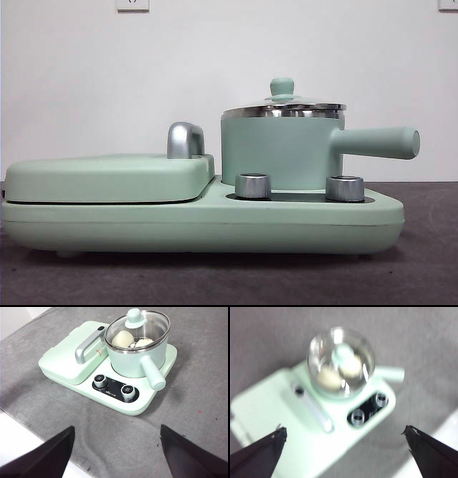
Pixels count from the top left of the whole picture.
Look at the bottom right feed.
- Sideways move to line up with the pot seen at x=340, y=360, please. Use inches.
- 0.5 inches left
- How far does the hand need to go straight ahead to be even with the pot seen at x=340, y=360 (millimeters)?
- 227 millimeters
